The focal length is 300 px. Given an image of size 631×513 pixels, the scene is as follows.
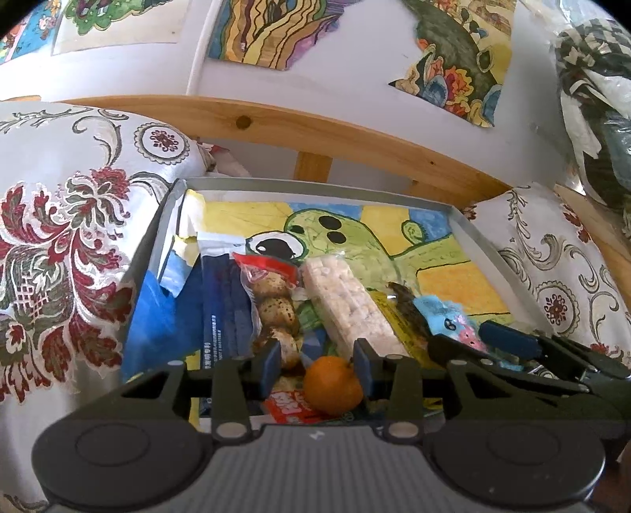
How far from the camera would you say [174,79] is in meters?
0.324

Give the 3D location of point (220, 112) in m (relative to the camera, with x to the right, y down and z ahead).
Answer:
(-0.125, -0.206, 0.316)

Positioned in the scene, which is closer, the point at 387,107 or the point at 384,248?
the point at 384,248

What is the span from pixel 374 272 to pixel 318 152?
19.8 cm

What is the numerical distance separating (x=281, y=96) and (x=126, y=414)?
44.2cm

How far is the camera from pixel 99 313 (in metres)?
0.146

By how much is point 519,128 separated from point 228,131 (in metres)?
0.577

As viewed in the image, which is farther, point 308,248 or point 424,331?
point 308,248

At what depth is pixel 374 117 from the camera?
419 mm

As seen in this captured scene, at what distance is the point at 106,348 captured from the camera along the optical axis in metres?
0.143

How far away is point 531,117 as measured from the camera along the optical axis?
0.446 meters

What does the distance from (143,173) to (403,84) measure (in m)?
0.411

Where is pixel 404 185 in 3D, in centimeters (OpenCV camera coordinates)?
(13.1, -13.6, 42.1)

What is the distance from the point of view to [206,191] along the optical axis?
0.907 feet

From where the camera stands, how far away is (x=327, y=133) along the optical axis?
359mm

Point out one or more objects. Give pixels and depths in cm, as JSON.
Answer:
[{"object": "tray", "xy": [471, 237], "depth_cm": 33.8}]

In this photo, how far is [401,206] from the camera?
356 millimetres

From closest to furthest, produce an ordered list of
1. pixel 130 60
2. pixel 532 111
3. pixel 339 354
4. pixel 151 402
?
pixel 151 402 < pixel 339 354 < pixel 130 60 < pixel 532 111
